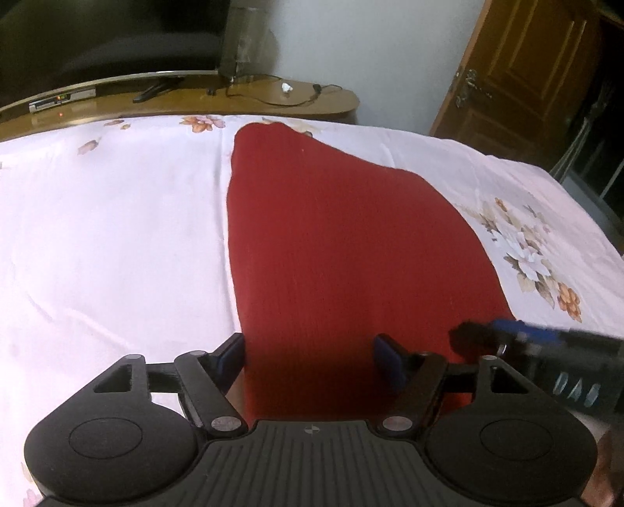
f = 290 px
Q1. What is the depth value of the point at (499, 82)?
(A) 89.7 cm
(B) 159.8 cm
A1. A

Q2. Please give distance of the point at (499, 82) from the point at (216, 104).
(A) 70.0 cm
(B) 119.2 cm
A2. B

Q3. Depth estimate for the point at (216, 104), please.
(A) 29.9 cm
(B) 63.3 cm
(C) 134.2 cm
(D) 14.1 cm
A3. B

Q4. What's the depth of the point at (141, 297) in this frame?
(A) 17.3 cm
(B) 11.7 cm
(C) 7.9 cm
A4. A

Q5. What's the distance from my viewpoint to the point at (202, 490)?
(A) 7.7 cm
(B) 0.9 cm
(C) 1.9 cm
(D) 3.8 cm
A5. D

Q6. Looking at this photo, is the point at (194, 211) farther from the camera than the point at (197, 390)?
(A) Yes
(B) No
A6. A

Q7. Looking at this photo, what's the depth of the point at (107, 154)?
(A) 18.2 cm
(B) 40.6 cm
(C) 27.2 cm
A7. C

